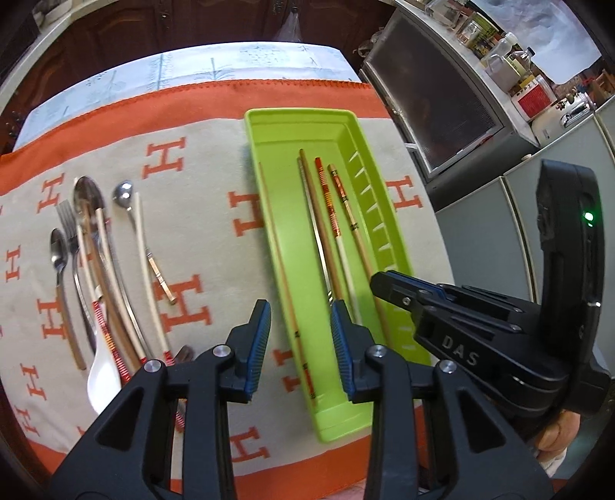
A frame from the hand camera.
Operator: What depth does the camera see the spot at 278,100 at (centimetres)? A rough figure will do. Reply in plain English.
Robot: In this image, the depth of the spot at 278,100 is roughly 25cm.
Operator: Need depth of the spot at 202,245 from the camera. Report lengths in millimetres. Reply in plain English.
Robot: From the lens, the spot at 202,245 is about 189mm away.
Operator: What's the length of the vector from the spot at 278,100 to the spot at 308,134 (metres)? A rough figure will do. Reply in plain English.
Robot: The direct distance between the spot at 278,100 and the spot at 308,134 works out to 0.07m.
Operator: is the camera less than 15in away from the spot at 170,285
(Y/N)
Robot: Y
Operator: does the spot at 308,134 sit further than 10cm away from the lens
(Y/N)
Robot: Y
